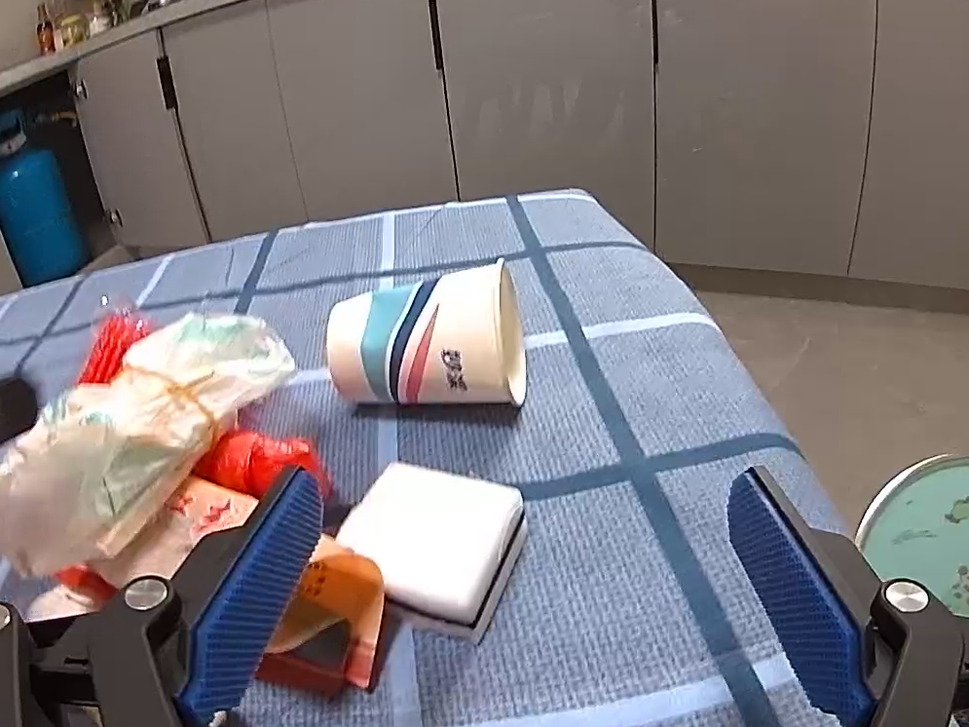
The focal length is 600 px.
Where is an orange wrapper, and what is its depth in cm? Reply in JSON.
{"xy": [324, 600], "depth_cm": 16.4}
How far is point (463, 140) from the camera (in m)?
1.231
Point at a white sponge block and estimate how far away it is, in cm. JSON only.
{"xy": [443, 542], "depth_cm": 19.3}
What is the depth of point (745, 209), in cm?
114.1
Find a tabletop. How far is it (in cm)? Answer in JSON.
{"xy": [617, 650], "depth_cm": 17.5}
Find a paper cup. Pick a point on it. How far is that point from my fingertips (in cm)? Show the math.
Where the fingertips would meet: pixel (526, 483), depth ~ 12.9 cm
Paper cup: pixel (432, 347), depth ~ 26.0 cm
Forward = object depth - fingertip depth = 26.0 - 12.9 = 13.1 cm
Right of the fingertips ~ -4.0 cm
Down from the fingertips ~ -2.3 cm
Total distance = sqrt(forward**2 + right**2 + down**2) = sqrt(13.1**2 + (-4.0)**2 + (-2.3)**2) = 13.9 cm
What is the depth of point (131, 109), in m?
1.407
